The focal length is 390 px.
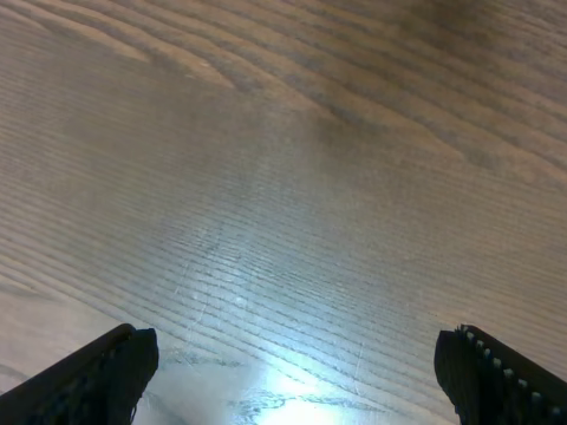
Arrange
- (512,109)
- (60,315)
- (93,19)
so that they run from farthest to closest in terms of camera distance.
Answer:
(60,315) → (93,19) → (512,109)

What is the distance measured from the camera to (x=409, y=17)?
24.1 centimetres

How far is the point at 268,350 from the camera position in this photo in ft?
0.889

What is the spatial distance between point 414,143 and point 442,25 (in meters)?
0.076

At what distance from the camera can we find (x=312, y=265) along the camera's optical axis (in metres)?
0.262

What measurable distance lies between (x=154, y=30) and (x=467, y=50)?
0.673 feet

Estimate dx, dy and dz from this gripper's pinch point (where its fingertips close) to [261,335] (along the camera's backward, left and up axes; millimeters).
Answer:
(-175, 18, -53)

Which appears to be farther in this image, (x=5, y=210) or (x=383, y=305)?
(x=5, y=210)

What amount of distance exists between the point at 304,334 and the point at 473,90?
0.649ft

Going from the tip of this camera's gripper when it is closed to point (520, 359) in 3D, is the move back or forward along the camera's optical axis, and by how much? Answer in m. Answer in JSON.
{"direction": "back", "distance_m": 0.021}

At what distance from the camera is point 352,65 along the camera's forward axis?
0.247 m

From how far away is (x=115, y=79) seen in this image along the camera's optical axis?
0.264 metres

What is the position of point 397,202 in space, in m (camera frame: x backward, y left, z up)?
(-0.253, -0.076, 0.007)

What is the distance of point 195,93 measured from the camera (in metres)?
0.259

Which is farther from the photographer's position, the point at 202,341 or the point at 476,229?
the point at 202,341

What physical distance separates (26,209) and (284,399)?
0.228 metres

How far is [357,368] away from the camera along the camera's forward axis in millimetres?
266

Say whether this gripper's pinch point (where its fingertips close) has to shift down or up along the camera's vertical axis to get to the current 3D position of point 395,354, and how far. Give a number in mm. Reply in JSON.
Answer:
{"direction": "down", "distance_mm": 65}

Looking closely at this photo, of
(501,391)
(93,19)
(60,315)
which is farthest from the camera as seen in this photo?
(60,315)

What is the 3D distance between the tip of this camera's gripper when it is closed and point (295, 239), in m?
0.167

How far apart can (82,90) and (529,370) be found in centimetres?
29.2

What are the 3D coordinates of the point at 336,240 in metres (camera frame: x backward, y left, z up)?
(-0.259, -0.036, -0.019)

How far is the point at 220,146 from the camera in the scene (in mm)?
261

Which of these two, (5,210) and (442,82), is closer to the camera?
(442,82)

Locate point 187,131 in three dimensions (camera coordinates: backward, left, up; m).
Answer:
(-0.262, 0.065, 0.055)

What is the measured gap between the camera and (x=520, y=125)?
240mm

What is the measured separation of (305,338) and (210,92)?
0.180m
